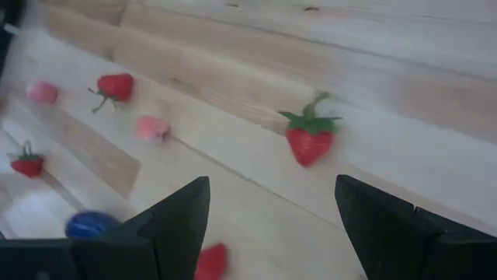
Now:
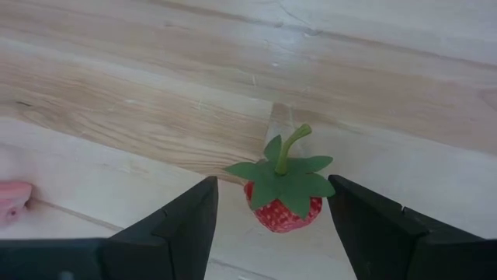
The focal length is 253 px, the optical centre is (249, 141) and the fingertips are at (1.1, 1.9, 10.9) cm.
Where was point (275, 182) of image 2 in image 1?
[305, 125]
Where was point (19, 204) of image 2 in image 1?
[162, 131]
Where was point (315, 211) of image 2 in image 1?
[326, 142]
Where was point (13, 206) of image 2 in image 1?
[159, 131]
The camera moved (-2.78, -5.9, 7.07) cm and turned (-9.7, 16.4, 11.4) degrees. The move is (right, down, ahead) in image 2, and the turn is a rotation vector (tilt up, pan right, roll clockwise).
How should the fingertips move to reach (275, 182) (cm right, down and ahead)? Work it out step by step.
Match in image 1: (305, 125)
Lens distortion: small
Corrected for the turn = (305, 125) rotated by (9.7, -16.4, -11.4) degrees = (224, 78)
Shift in y = 78 - 182 = -104 px
Pixels from centre = 78 - 141 = -63 px
Depth = (focal length * move down - pixels from centre * move ahead) / shift = (253 * (-5.9) - (-63) * 7.07) / (-104) = (-1492.7 - (-445.41)) / (-104) = -1047.29 / (-104) = 10.1 cm
Right of the camera = (x - centre x) * depth / focal length = (275 - 249) * 10.1 / 253 = 1.0 cm
Down from the camera = (y - centre y) * depth / focal length = (182 - 141) * 10.1 / 253 = 1.6 cm
Offset = (right, down, depth) - fingertips = (1.0, 1.6, 10.1) - (1.1, 1.9, 10.9) = (-0.1, -0.3, -0.8) cm
Would the fingertips close on that exact spot? yes
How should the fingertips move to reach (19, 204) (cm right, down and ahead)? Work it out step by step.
Match in image 1: (162, 131)
Lens distortion: small
Corrected for the turn = (162, 131) rotated by (9.7, -16.4, -11.4) degrees = (62, 111)
Shift in y = 111 - 204 = -93 px
Pixels from centre = 111 - 141 = -30 px
Depth = (focal length * move down - pixels from centre * move ahead) / shift = (253 * (-5.9) - (-30) * 7.07) / (-93) = (-1492.7 - (-212.1)) / (-93) = -1280.6 / (-93) = 13.8 cm
Right of the camera ~ -12.7 cm
Down from the camera ~ 3.5 cm
Offset = (right, down, depth) - fingertips = (-12.7, 3.5, 13.8) - (1.1, 1.9, 10.9) = (-13.8, 1.6, 2.9) cm
Would the fingertips close on that exact spot? no
